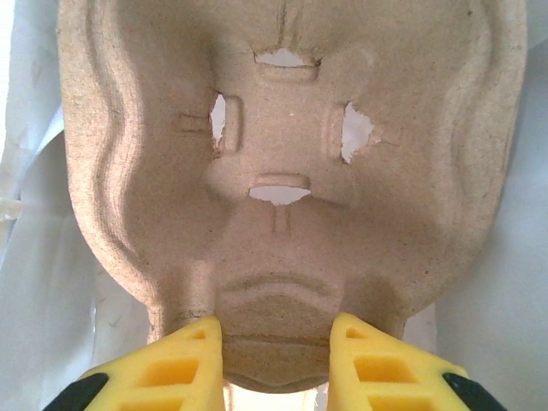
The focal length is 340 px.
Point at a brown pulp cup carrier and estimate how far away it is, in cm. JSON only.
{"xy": [392, 223], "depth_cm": 9.9}
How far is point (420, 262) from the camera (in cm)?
9.0
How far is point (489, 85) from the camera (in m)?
0.078
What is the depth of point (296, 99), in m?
0.111
